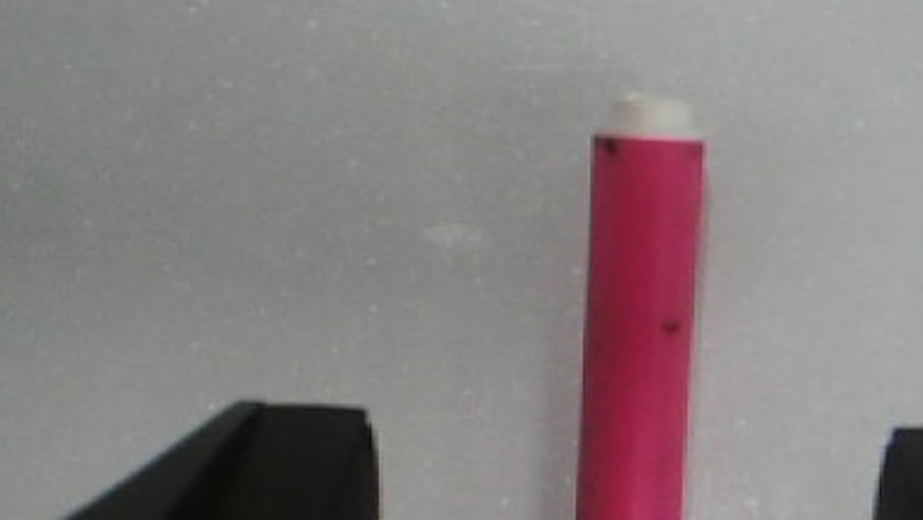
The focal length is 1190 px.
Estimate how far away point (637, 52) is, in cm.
17.1
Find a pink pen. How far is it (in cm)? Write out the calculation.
Location: (649, 154)
Edges: (579, 478), (681, 483)
Size in the image = sqrt((681 - 579)^2 + (483 - 478)^2) = 102 px
Actual size: about 1.4 cm
Distance from the camera = focal length * actual size / size in the image = 1190 * 1.4 / 102 = 16.3 cm
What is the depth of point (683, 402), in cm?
16.6
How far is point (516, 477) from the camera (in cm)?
17.7
